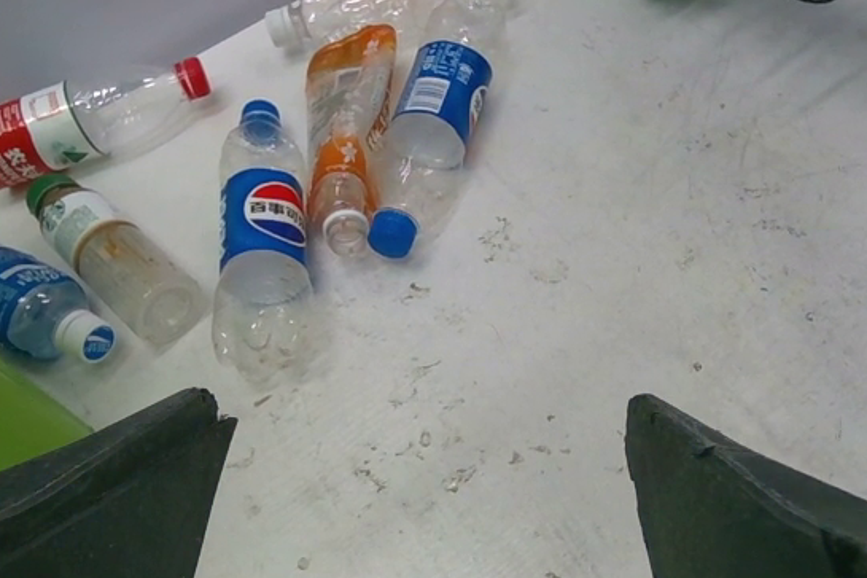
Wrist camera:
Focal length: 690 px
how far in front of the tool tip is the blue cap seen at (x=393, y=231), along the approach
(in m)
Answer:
Approx. 0.25 m.
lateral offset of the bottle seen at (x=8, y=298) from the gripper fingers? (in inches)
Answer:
About 11 in to the left.
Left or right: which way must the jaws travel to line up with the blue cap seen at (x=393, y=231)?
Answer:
For the blue cap seen at (x=393, y=231), it's left.
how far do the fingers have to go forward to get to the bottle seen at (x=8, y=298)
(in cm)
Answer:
The bottle seen at (x=8, y=298): 21 cm.
